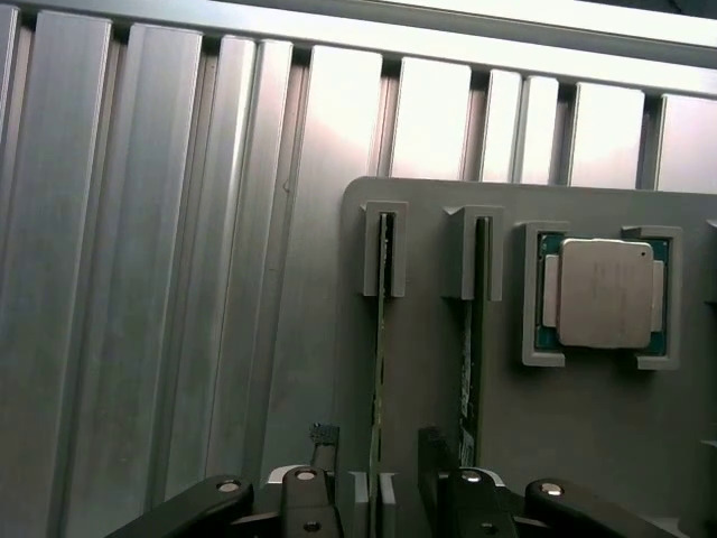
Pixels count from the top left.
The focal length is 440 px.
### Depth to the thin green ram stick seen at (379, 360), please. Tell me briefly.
It's 0.164 m away.

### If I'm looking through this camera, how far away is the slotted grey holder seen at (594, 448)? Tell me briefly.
The camera is 0.186 m from the slotted grey holder seen at (594, 448).

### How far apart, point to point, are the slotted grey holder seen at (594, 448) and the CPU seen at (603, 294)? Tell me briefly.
Straight line: 0.068 m.

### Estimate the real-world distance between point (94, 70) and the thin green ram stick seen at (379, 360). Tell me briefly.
Roughly 0.173 m in a straight line.

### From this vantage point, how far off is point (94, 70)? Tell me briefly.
Looks like 0.189 m.

